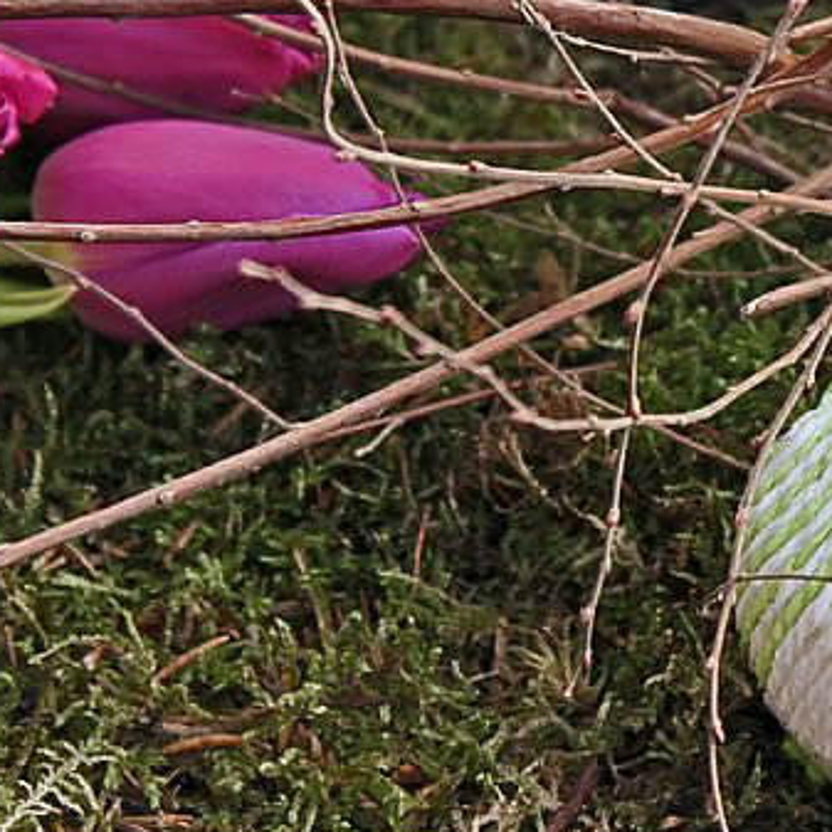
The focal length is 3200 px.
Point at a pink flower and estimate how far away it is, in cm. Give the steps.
Position in the image: (213, 196)
Opposite edges: (35, 216), (416, 230)
Span in the image = sqrt((416 - 35)^2 + (230 - 216)^2) = 381 px
True span ≈ 4.9 cm
Distance = focal length * true span / span in the image = 3200 * 4.9 / 381 = 41.2 cm
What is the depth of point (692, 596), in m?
0.397
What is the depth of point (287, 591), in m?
0.407
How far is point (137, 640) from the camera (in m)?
0.393
